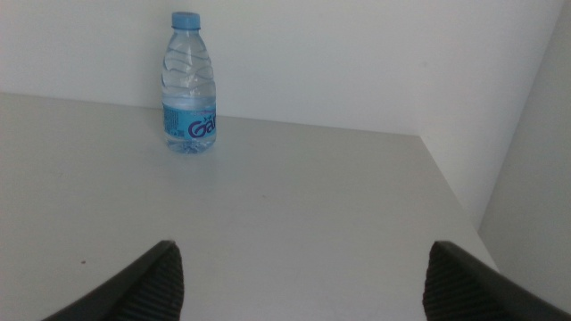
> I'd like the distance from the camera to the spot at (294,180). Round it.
Around 19 in.
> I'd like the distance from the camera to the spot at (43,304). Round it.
Around 11 in.
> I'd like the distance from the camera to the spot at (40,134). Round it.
Around 21 in.
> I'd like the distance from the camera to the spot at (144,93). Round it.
Around 25 in.
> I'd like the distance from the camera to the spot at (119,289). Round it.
Around 3 in.
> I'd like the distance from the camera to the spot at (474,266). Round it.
Around 4 in.
